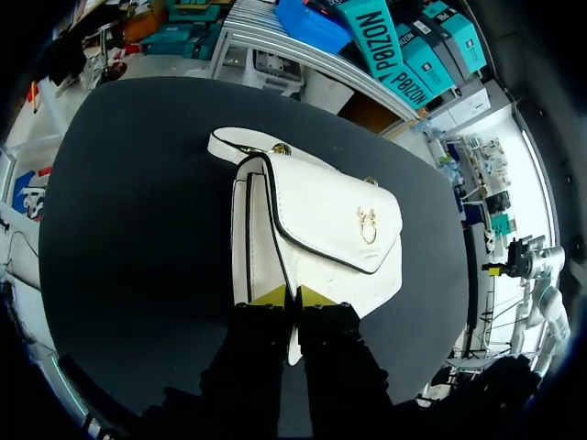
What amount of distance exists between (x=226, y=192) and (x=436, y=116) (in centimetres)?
421.1

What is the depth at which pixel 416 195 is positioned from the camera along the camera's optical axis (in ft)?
1.345

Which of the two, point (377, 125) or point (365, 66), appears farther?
point (377, 125)

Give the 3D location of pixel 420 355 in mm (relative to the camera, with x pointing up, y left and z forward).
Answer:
(-316, -293, 289)

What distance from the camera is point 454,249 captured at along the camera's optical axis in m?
0.503

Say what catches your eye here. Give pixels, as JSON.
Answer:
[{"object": "bag", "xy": [321, 215]}]

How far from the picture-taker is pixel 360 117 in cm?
106.5

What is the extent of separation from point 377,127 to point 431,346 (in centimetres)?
113.9

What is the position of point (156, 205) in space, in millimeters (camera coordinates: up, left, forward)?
(12, 131, 152)

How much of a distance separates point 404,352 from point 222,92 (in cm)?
54.4

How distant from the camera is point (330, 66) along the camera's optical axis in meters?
0.508

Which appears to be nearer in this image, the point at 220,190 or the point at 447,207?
the point at 220,190

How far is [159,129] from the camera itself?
6.55 inches

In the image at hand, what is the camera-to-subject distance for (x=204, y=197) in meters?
0.178

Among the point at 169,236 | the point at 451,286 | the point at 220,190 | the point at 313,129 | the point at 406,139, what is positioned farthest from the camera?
the point at 406,139

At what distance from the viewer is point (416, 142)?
2800 mm

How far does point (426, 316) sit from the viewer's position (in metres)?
0.321

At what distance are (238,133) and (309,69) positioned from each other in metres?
1.098
